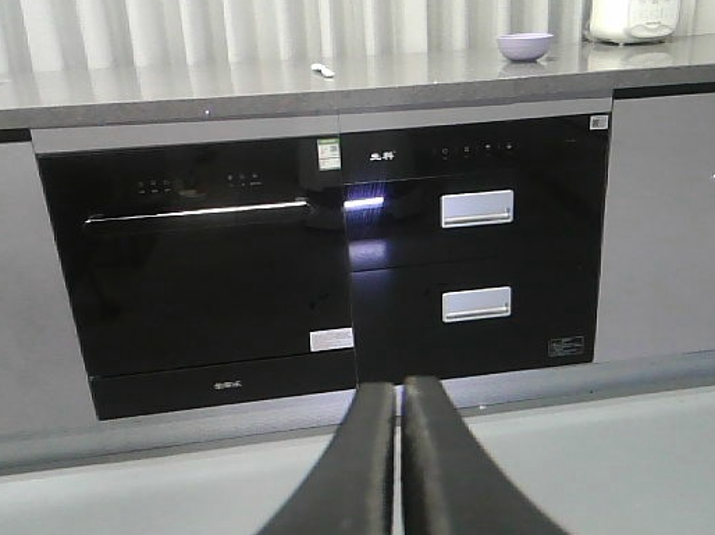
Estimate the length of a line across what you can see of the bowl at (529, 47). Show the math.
Actual size ~ 11.3 cm
Edges: (498, 47), (548, 47)
Apparent size = 548 - 498 = 50 px
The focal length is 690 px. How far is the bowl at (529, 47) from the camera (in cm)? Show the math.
Distance = focal length * actual size / apparent size = 690 * 11.3 / 50 = 155.9 cm
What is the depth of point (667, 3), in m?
1.816
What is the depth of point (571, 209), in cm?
154.4
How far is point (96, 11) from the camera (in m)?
1.853
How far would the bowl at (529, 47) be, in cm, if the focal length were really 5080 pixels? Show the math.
Distance = focal length * actual size / apparent size = 5080 * 11.3 / 50 = 1148.1 cm
